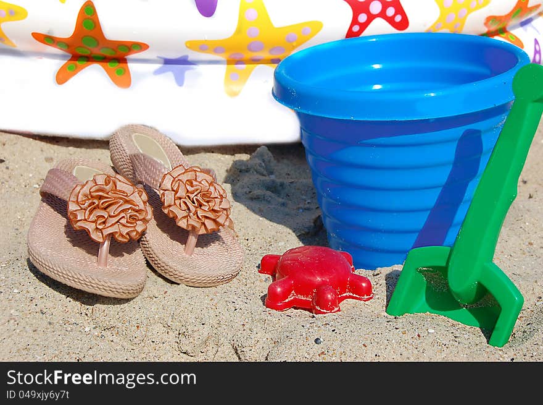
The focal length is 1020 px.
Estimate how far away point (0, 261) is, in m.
0.915
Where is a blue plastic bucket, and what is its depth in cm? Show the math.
Location: (397, 133)
Edge pixels: (338, 248), (449, 34)
Apparent size = sqrt((449 - 338)^2 + (248 - 34)^2) = 241 px
Actual size ≈ 20.8 cm
Depth = focal length * actual size / apparent size = 1020 * 20.8 / 241 = 88.0 cm
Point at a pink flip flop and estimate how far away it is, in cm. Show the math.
Location: (179, 210)
Edge pixels: (130, 125), (221, 283)
Apparent size = sqrt((221 - 130)^2 + (283 - 125)^2) = 182 px
Actual size ≈ 16.1 cm
Depth = focal length * actual size / apparent size = 1020 * 16.1 / 182 = 90.2 cm
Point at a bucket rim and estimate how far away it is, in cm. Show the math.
Location: (395, 99)
Edge pixels: (271, 91), (529, 62)
Apparent size = sqrt((529 - 271)^2 + (91 - 62)^2) = 260 px
Actual size ≈ 20.9 cm
Depth = focal length * actual size / apparent size = 1020 * 20.9 / 260 = 82.0 cm
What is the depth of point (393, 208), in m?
0.886
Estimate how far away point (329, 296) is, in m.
0.831
